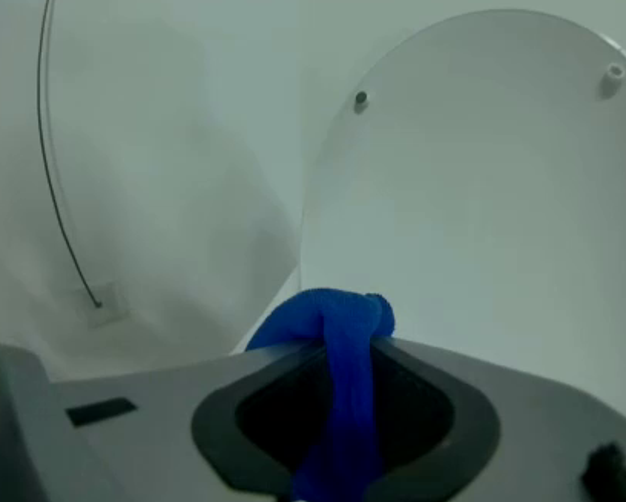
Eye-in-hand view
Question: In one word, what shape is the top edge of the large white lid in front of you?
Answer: Curved

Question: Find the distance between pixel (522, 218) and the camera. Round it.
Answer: 0.13m

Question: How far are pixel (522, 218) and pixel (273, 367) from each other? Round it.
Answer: 0.19m

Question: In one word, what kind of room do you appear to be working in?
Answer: Bathroom

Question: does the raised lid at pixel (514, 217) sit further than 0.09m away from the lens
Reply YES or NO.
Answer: YES

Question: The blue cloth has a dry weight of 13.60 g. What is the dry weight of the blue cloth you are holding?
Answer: The blue cloth has a dry weight of 13.60 g.

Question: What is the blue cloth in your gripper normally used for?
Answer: It is normally used for wiping and cleaning surfaces.

